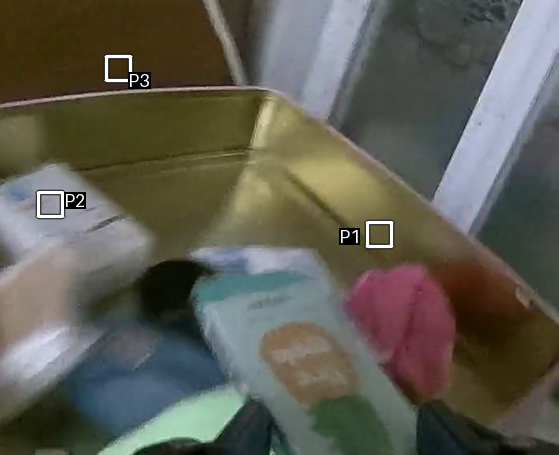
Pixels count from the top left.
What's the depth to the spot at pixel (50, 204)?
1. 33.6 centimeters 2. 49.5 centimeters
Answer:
1.
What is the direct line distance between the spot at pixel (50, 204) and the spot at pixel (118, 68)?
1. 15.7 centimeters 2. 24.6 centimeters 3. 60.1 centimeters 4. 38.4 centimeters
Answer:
1.
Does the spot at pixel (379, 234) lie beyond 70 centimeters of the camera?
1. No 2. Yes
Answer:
1.
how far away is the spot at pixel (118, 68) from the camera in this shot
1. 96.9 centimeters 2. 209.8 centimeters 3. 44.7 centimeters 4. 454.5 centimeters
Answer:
3.
